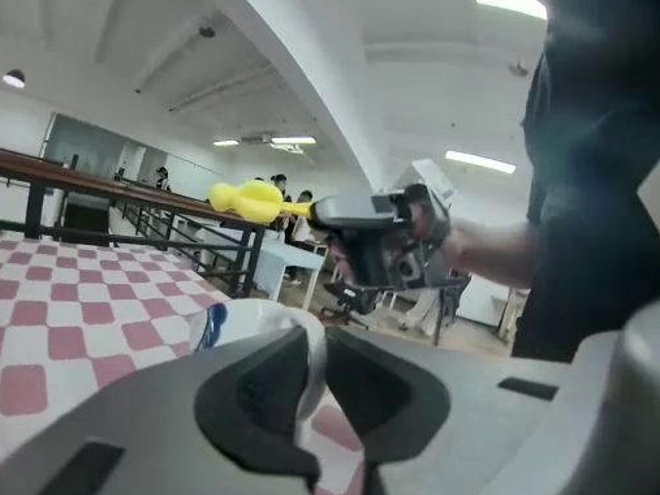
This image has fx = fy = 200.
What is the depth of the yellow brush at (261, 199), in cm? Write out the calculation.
Actual span ≈ 3.3 cm
Edges: (254, 222), (267, 184)
Span in the image = sqrt((267 - 254)^2 + (222 - 184)^2) = 40 px
Distance = focal length * actual span / span in the image = 200 * 3.3 / 40 = 16.5 cm
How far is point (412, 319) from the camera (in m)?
2.78
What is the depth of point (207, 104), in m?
4.17
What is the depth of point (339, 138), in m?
2.19
